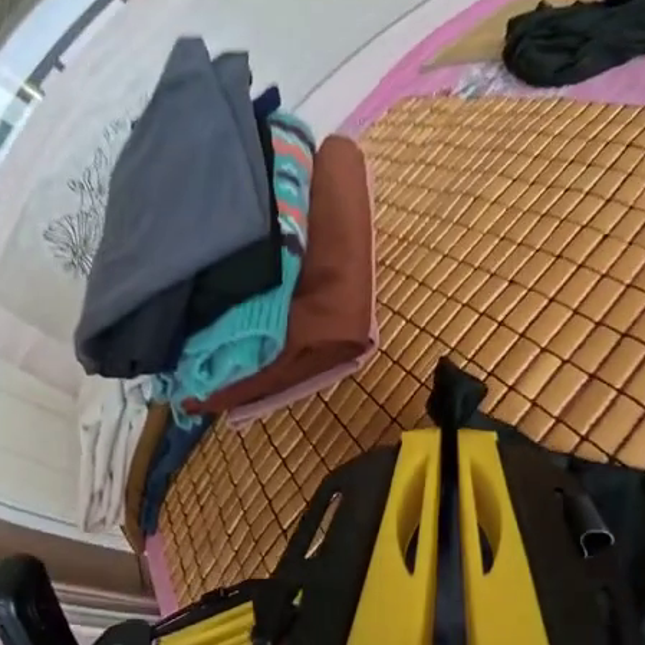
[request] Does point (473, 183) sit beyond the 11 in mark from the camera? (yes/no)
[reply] yes
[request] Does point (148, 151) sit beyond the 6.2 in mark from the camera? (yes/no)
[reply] yes
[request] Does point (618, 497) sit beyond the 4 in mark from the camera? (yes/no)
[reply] yes
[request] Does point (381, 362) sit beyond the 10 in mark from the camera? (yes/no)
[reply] yes
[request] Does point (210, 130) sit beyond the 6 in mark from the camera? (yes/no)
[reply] yes
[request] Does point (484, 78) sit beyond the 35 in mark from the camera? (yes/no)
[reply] no
